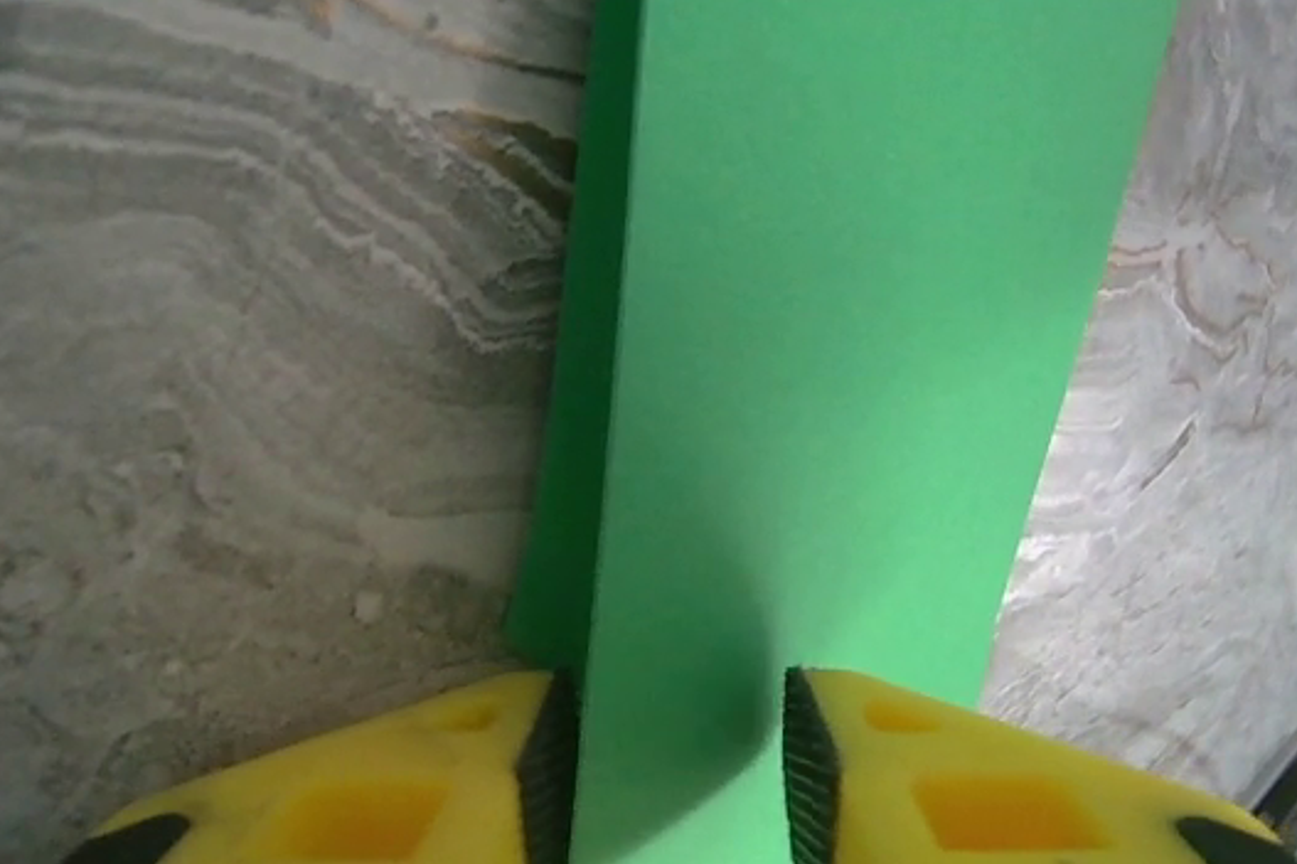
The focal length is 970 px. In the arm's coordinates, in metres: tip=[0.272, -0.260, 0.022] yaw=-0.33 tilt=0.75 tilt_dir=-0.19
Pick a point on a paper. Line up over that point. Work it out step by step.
Paper: at (877, 210)
Going straight down, the gripper lands at: (670, 714)
Offset right in the image ≈ 0.028 m
Offset up in the image ≈ 0.045 m
Image right, in the arm's axes = (cos(yaw), sin(yaw)) = (cos(-0.33), sin(-0.33)) = (0.946, -0.324)
Image up, in the arm's axes = (-sin(yaw), cos(yaw)) = (0.324, 0.946)
Move = offset right · image right + offset up · image up = 0.028 · (0.946, -0.324) + 0.045 · (0.324, 0.946) = (0.041, 0.033) m
New position = tip + move = (0.272, -0.260) + (0.041, 0.033) = (0.313, -0.227) m
Distance to move = √(0.041² + 0.033²) = 0.053 m
Lined up before moving (within 0.02 m)? 0.053 ≥ 0.02, so no
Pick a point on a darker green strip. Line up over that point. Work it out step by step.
Darker green strip: at (562, 481)
Going straight down, the gripper lands at: (670, 714)
Offset right in the image ≈ -0.007 m
Offset up in the image ≈ 0.025 m
Image right, in the arm's axes = (cos(yaw), sin(yaw)) = (cos(-0.33), sin(-0.33)) = (0.946, -0.324)
Image up, in the arm's axes = (-sin(yaw), cos(yaw)) = (0.324, 0.946)
Move = offset right · image right + offset up · image up = -0.007 · (0.946, -0.324) + 0.025 · (0.324, 0.946) = (0.001, 0.026) m
New position = tip + move = (0.272, -0.260) + (0.001, 0.026) = (0.273, -0.234) m
Distance to move = √(0.001² + 0.026²) = 0.026 m
Lined up before moving (within 0.02 m)? 0.026 ≥ 0.02, so no
